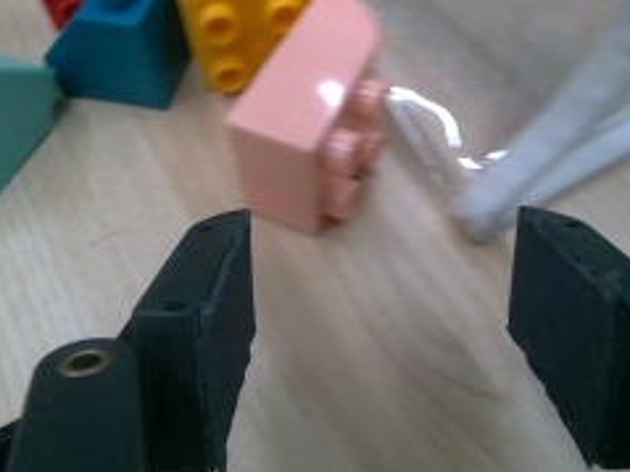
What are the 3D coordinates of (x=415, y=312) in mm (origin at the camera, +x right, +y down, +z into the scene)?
(22, 16, 124)

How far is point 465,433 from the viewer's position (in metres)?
0.111

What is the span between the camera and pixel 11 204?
14.2cm

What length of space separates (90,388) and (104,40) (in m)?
0.104

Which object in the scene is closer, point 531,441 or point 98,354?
point 98,354

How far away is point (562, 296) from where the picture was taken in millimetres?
80

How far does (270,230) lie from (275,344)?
0.092 feet

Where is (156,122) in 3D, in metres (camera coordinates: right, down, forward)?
(-0.042, -0.031, 0.154)

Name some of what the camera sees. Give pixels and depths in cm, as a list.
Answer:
- blue brick (125,25): 13.4 cm
- pink brick (307,125): 11.1 cm
- yellow brick (243,6): 13.7 cm

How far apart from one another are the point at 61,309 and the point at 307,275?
5.4 cm

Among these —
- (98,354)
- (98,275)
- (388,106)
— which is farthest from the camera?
(388,106)

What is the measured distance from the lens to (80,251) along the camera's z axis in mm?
135

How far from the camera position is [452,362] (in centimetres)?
11.8

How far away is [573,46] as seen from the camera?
16.4 cm

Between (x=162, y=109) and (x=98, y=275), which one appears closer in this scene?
(x=98, y=275)

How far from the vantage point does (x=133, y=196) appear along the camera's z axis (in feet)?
0.467

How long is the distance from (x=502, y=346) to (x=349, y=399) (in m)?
0.034

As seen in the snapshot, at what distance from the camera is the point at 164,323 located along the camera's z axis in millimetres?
68
